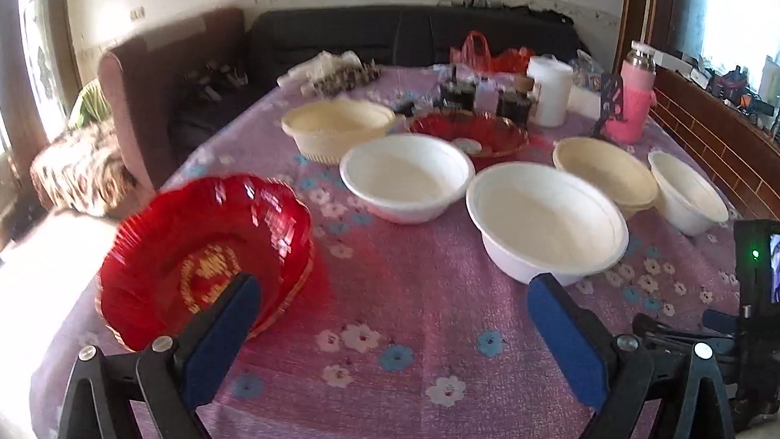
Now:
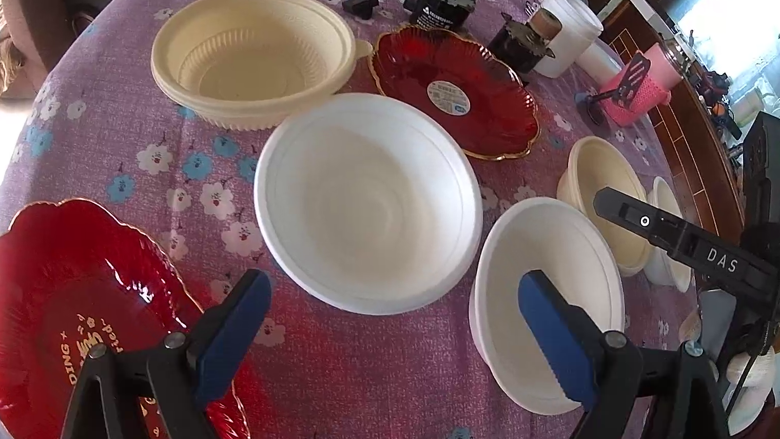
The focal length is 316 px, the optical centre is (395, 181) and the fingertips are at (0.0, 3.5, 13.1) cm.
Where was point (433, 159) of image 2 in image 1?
[445, 160]
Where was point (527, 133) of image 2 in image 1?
[516, 145]
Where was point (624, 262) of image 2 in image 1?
[623, 200]
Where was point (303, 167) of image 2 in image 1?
[369, 171]
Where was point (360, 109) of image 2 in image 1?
[400, 141]
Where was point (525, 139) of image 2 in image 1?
[514, 148]
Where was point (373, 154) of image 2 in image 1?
[413, 169]
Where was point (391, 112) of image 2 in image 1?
[418, 141]
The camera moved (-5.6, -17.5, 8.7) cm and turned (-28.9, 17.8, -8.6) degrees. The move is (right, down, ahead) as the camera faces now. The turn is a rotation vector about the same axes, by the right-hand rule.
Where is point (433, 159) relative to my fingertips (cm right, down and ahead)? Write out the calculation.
In image 1: (445, 160)
Lens distortion: small
With the camera's turn undone = (445, 160) rotated by (28.9, -17.8, 8.6) degrees = (361, -21)
Parallax in y = -21 - 159 = -180 px
Pixels from centre = -21 - 181 = -202 px
Depth = (focal length * move down - pixels from centre * move ahead) / parallax = (316 * (-17.5) - (-202) * 8.7) / (-180) = (-5530 - (-1757.4)) / (-180) = -3772.6 / (-180) = 21.0 cm
Right of the camera = (x - centre x) * depth / focal length = (433 - 395) * 21.0 / 316 = 2.5 cm
Down from the camera = (y - centre y) * depth / focal length = (159 - 181) * 21.0 / 316 = -1.5 cm
From the fingertips = (right, down, depth) - fingertips = (2.5, -1.5, 21.0) - (0.0, 3.5, 13.1) = (2.5, -5.0, 7.9) cm
Would the fingertips close on that exact spot? no
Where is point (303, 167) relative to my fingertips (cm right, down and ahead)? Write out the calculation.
In image 1: (369, 171)
Lens distortion: small
With the camera's turn undone = (369, 171) rotated by (28.9, -17.8, 8.6) degrees = (265, -31)
Parallax in y = -31 - 167 = -198 px
Pixels from centre = -31 - 181 = -212 px
Depth = (focal length * move down - pixels from centre * move ahead) / parallax = (316 * (-17.5) - (-212) * 8.7) / (-198) = (-5530 - (-1844.4)) / (-198) = -3685.6 / (-198) = 18.6 cm
Right of the camera ~ -5.6 cm
Down from the camera ~ -0.9 cm
From the fingertips = (right, down, depth) - fingertips = (-5.6, -0.9, 18.6) - (0.0, 3.5, 13.1) = (-5.6, -4.4, 5.5) cm
Would the fingertips close on that exact spot? no
